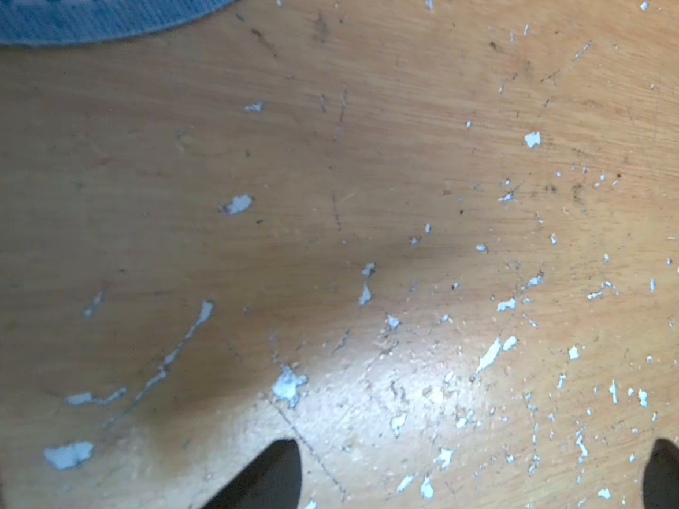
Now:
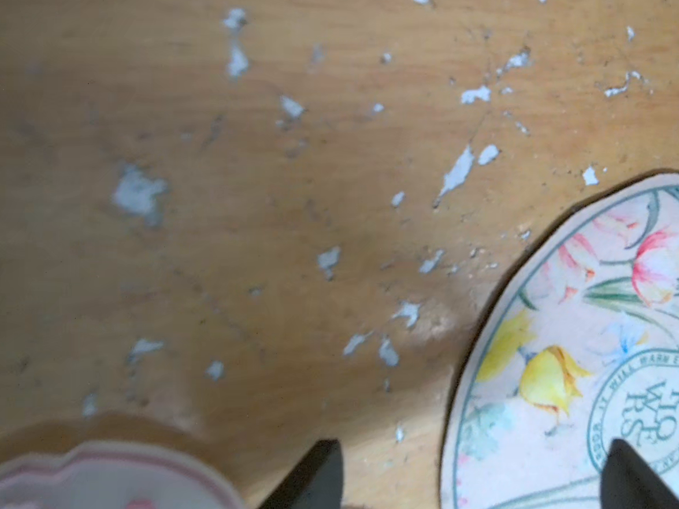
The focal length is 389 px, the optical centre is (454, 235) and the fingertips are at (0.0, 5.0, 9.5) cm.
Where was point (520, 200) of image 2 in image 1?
[527, 372]
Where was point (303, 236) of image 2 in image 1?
[384, 407]
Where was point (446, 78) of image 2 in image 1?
[490, 295]
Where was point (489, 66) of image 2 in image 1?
[517, 286]
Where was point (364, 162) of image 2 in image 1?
[430, 354]
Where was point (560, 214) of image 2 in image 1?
[551, 379]
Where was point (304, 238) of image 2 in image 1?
[385, 408]
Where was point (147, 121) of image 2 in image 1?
[304, 337]
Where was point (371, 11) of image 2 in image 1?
[449, 257]
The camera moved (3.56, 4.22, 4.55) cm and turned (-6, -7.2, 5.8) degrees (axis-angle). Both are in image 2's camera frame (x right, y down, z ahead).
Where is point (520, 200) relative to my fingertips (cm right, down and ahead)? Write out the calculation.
Same point in image 1: (527, 372)
Lens distortion: small, but non-square pixels can throw off triangulation
Depth by eye ≈ 11.6 cm
Right of the camera = (x - centre x) * depth / focal length = (520 - 454) * 11.6 / 389 = 2.0 cm
Down from the camera = (y - centre y) * depth / focal length = (200 - 235) * 11.6 / 389 = -1.0 cm
From the fingertips = (right, down, depth) - fingertips = (2.0, -1.0, 11.6) - (0.0, 5.0, 9.5) = (2.0, -6.0, 2.1) cm
Would closing now pinch that exact spot? no
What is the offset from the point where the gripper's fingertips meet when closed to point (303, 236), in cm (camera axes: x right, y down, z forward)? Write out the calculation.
Same point in image 1: (384, 407)
Lens distortion: small
Corrected for the turn = (384, 407) rotated by (6, 7.2, -5.8) degrees = (450, 362)
Parallax in x = 450 - 303 = 147 px
Pixels from centre = 450 - 454 = -4 px
Depth = (focal length * move right - pixels from centre * move ahead) / parallax = (389 * 3.56 - (-4) * 4.55) / 147 = (1384.84 - (-18.2)) / 147 = 1403.04 / 147 = 9.5 cm
Right of the camera = (x - centre x) * depth / focal length = (303 - 454) * 9.5 / 389 = -3.7 cm
Down from the camera = (y - centre y) * depth / focal length = (236 - 235) * 9.5 / 389 = 0.0 cm
From the fingertips = (right, down, depth) - fingertips = (-3.7, 0.0, 9.5) - (0.0, 5.0, 9.5) = (-3.7, -5.0, 0.0) cm
Would closing now pinch that exact spot? no
